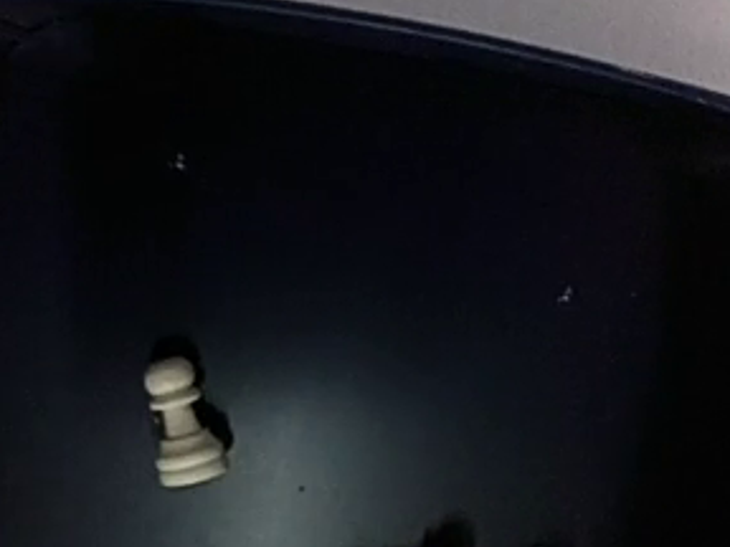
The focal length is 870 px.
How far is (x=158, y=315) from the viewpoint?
0.632ft

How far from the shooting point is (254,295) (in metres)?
0.193

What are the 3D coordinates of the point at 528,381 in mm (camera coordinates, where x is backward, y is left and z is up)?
(-199, -38, -25)

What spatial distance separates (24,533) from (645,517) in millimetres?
156

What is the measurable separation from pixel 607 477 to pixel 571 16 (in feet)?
0.357

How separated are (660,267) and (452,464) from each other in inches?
2.66

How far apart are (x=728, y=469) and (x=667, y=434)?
20 millimetres

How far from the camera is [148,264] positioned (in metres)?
0.191

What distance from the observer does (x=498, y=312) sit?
19.6 cm

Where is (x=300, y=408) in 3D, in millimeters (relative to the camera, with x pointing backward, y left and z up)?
(-197, 15, -31)

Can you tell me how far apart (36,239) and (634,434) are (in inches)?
5.81

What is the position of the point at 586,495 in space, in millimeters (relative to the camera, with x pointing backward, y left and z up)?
(-203, -54, -53)

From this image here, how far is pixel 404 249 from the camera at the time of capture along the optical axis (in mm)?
193

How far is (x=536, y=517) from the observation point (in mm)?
203

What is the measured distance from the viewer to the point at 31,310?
19.1cm

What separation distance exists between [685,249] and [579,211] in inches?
1.09

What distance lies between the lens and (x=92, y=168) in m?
0.188

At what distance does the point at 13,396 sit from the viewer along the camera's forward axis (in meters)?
0.194
